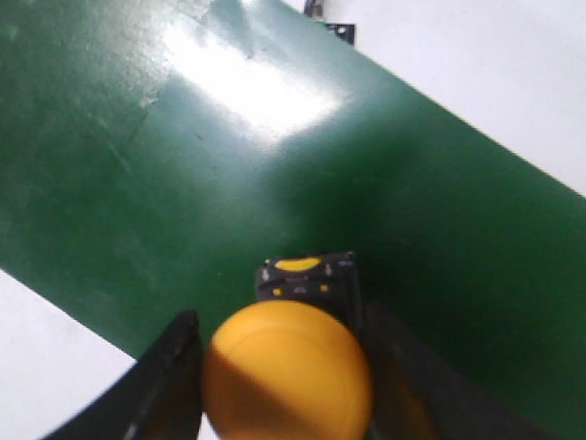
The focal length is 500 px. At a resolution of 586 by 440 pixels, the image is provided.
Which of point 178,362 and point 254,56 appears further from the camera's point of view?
point 254,56

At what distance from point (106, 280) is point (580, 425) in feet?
0.631

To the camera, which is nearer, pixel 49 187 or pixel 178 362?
pixel 178 362

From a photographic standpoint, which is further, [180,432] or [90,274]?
[90,274]

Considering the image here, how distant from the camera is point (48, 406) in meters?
0.286

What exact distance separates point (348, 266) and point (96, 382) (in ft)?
0.709

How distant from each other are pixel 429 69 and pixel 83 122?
16.5 centimetres

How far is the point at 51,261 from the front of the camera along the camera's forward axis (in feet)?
0.667

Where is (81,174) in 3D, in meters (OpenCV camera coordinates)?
(-0.084, -0.018, 0.198)

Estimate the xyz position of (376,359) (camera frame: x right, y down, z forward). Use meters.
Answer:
(0.016, 0.027, 0.100)

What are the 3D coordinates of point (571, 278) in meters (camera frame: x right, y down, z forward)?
(0.102, 0.021, 0.192)

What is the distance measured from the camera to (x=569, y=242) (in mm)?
190

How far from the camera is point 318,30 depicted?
18.6 centimetres

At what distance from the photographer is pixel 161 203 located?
7.78 inches

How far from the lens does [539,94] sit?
0.252 m

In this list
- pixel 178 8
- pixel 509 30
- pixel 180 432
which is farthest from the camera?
pixel 509 30

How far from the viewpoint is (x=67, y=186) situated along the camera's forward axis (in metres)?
0.199

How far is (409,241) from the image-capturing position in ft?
0.635

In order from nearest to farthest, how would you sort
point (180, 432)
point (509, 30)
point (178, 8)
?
1. point (180, 432)
2. point (178, 8)
3. point (509, 30)

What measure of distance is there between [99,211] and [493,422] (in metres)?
0.169

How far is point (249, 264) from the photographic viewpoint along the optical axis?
19.8cm

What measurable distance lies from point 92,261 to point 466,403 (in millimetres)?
166

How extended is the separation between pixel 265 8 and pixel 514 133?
5.63 inches
